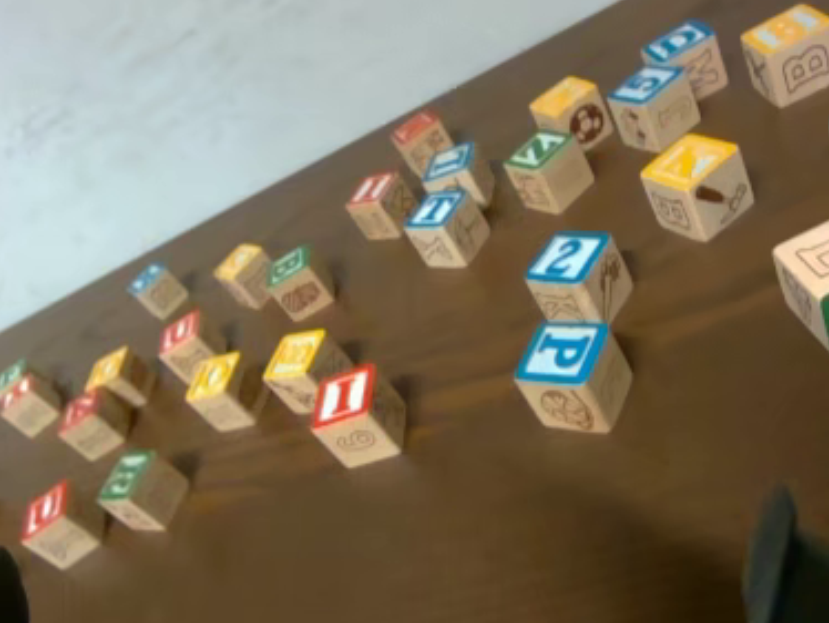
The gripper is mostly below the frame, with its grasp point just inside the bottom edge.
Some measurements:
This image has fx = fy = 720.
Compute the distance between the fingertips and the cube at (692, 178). The cube at (692, 178) sits 261 millimetres from the gripper's fingertips.
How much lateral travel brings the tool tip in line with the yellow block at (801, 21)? Measured sideways from the fingers, the position of the yellow block at (801, 21) is 194 millimetres to the right.
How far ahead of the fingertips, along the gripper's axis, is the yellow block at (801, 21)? The axial distance from the jaws to the yellow block at (801, 21) is 293 millimetres.
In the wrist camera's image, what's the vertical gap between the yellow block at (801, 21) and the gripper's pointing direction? In the gripper's frame, the yellow block at (801, 21) sits relative to its pointing line, up or down, at 70 millimetres up.
